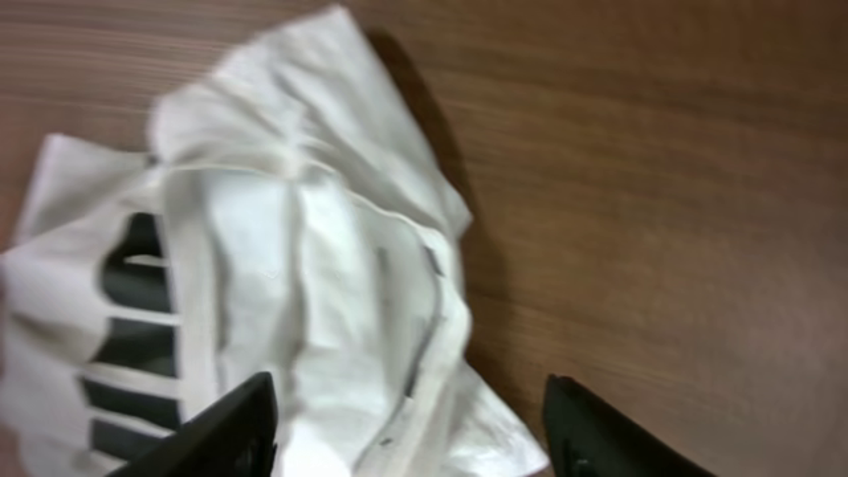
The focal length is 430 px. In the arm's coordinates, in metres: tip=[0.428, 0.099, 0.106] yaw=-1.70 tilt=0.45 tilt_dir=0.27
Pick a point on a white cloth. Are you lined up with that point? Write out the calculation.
White cloth: at (305, 204)
Going straight down, the gripper lands at: (460, 314)
Gap right in the picture ~ -0.067 m
Gap up in the picture ~ 0.048 m
Picture right, in the arm's axes = (cos(yaw), sin(yaw)) = (cos(-1.70), sin(-1.70)) = (-0.129, -0.992)
Picture up, in the arm's axes = (-sin(yaw), cos(yaw)) = (0.992, -0.129)
Move = gap right * picture right + gap up * picture up = -0.067 * (-0.129, -0.992) + 0.048 * (0.992, -0.129) = (0.056, 0.060) m
Goal = tip + move = (0.428, 0.099) + (0.056, 0.060) = (0.484, 0.159) m
Length of the move = sqrt(0.056**2 + 0.060**2) = 0.082 m
Lined up (within 0.02 m)? 0.082 >= 0.02, so no
